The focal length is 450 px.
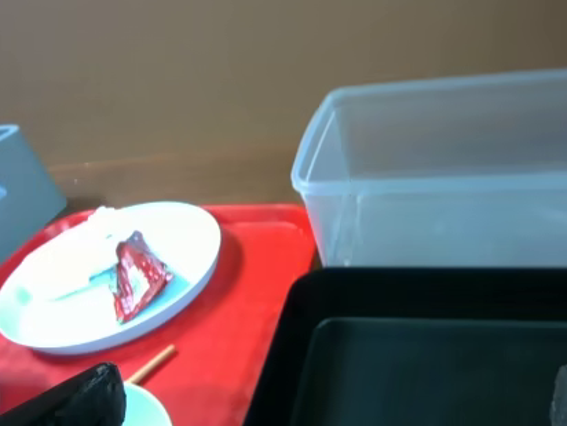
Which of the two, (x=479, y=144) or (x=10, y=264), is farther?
(x=10, y=264)

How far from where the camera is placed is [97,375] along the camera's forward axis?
0.090 meters

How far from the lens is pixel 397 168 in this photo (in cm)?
44.8

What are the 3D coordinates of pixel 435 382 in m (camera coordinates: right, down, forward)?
(0.091, 0.101, 0.255)

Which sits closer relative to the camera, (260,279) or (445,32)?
(260,279)

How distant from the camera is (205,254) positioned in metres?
0.391

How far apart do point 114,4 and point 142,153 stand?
19.4cm

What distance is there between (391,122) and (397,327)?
0.667 feet

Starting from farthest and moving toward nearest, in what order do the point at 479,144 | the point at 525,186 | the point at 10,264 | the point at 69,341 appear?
the point at 10,264
the point at 479,144
the point at 69,341
the point at 525,186

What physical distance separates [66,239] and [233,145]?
0.250 m

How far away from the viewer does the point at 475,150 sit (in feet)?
1.363

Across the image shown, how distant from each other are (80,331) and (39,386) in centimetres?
4.6

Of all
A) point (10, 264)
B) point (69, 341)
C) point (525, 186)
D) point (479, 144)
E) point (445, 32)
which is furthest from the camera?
point (445, 32)

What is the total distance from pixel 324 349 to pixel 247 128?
0.385 m

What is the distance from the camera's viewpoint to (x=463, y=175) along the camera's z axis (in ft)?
1.408

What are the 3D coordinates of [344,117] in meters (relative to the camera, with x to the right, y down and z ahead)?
(0.057, -0.088, 0.411)

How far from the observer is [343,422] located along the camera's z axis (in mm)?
249

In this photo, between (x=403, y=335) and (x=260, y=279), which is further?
(x=260, y=279)

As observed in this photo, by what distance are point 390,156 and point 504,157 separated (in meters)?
0.111

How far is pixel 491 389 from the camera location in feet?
0.795

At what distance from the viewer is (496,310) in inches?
10.99

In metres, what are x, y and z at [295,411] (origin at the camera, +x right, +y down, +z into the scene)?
(0.007, 0.117, 0.262)

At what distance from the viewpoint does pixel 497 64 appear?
513 mm
